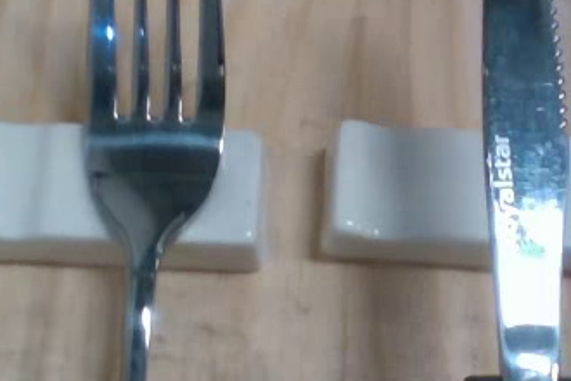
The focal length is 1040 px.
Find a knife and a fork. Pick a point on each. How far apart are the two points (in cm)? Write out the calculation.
Knife: at (519, 182), depth ~ 17.8 cm
Fork: at (147, 198), depth ~ 24.0 cm
Gap in the image plane ~ 7.5 cm
Depth gap = 24.0 - 17.8 = 6.2 cm
Distance = sqrt(gap in the image plane**2 + depth gap**2) = sqrt(7.5**2 + 6.2**2) = 9.7 cm
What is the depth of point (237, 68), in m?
0.282
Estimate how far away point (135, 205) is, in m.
0.241
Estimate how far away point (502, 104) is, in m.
0.181
